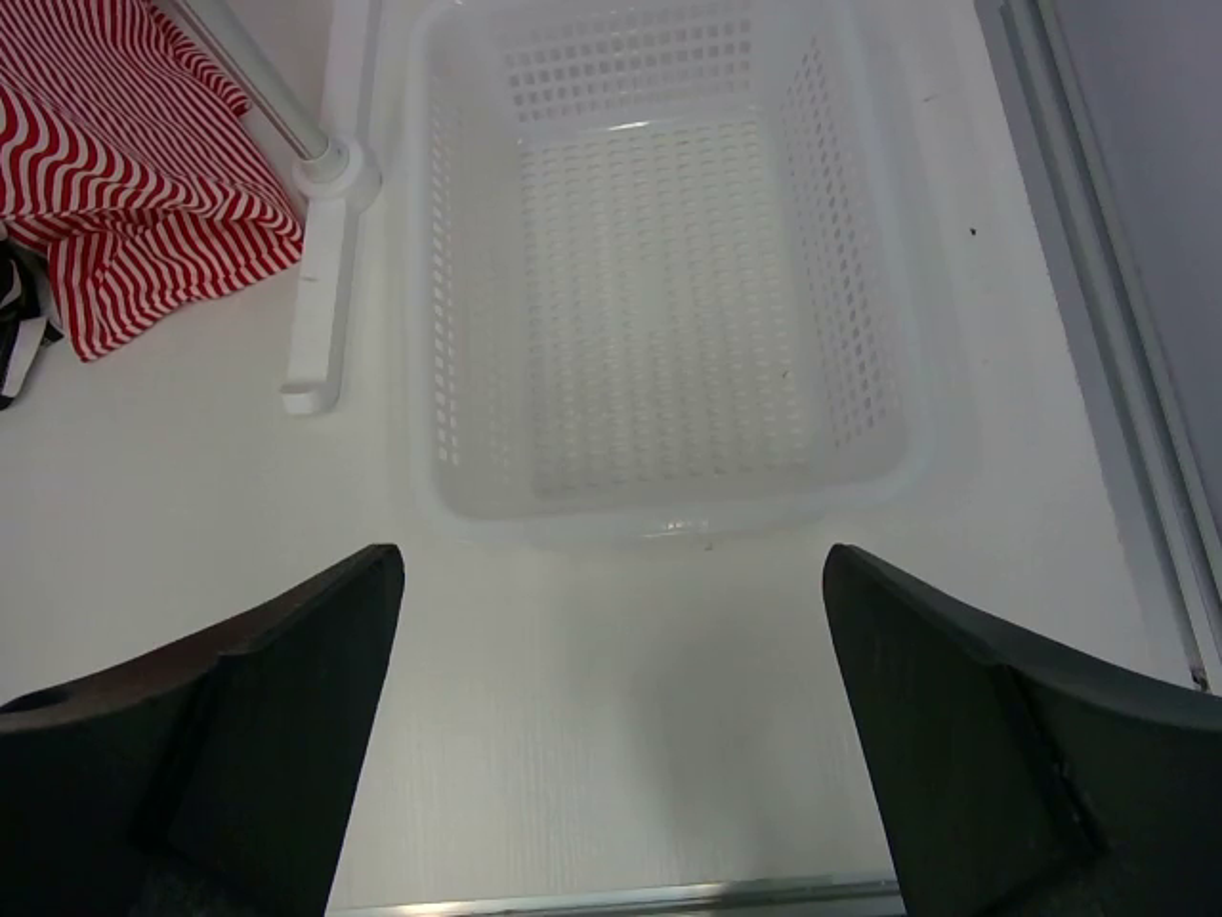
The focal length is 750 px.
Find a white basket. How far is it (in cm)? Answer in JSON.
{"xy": [663, 304], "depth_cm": 49.5}
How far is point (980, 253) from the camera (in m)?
0.487
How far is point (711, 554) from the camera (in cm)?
45.7
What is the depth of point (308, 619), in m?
0.106
